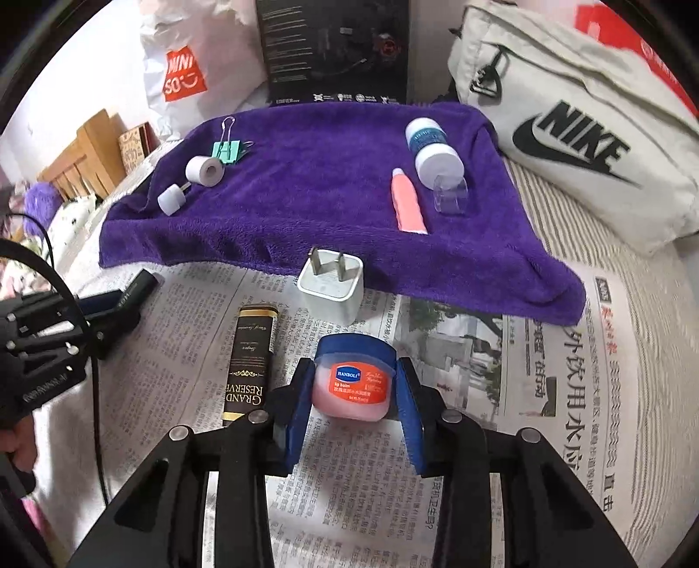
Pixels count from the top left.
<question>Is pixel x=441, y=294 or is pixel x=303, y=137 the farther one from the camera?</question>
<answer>pixel x=303, y=137</answer>
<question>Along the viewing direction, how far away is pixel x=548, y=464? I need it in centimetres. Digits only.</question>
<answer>5.0</answer>
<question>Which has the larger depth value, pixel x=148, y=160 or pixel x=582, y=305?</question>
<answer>pixel x=148, y=160</answer>
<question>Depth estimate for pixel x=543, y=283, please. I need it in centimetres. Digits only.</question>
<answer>11.5</answer>
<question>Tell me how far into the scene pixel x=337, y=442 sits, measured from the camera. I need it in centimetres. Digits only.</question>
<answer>10.8</answer>
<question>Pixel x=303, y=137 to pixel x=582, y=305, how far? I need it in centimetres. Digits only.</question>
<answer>29.7</answer>
